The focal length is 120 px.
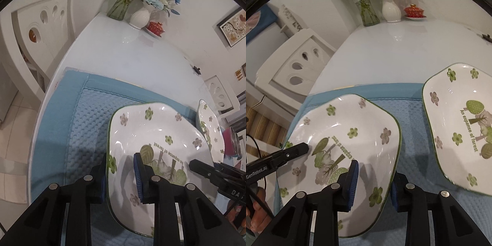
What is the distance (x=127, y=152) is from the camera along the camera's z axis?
0.416ft

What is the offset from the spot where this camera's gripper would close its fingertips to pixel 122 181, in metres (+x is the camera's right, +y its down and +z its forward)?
(0.002, 0.020, -0.026)

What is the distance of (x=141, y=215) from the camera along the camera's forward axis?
8.6 centimetres

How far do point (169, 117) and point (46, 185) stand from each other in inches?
7.29

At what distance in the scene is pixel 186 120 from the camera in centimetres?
17.8

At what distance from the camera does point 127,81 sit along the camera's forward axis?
0.660ft

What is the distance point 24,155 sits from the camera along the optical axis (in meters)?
0.589

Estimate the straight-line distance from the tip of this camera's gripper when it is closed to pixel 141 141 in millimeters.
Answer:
33

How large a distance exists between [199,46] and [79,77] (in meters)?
0.927

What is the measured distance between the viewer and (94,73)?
17.9 cm

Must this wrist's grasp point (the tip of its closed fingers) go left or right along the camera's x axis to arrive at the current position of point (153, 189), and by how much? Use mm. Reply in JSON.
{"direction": "right", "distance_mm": 22}

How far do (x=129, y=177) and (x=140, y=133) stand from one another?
0.058m

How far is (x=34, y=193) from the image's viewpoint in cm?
7.1

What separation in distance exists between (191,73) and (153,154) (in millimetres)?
603

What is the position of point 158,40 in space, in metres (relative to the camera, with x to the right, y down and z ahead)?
(0.204, -0.471, 0.515)

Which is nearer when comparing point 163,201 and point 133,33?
point 163,201

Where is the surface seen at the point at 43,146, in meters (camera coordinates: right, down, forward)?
(-0.081, 0.023, 0.095)

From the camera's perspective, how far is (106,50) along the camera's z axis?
0.231 meters

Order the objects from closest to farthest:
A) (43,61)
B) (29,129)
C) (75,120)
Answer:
(75,120) < (43,61) < (29,129)

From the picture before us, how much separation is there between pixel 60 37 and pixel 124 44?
20.2 centimetres

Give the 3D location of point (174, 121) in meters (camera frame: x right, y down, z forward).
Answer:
(0.083, -0.003, 0.175)

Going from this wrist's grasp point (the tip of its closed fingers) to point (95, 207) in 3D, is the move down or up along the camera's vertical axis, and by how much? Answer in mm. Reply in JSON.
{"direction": "down", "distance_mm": 46}

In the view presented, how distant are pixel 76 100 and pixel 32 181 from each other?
0.347 feet

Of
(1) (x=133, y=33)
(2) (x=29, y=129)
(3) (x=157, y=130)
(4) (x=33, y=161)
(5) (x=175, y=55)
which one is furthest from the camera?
(2) (x=29, y=129)

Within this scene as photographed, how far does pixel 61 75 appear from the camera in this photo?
147 mm

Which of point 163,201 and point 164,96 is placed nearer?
point 163,201

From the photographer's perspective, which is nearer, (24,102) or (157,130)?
(157,130)
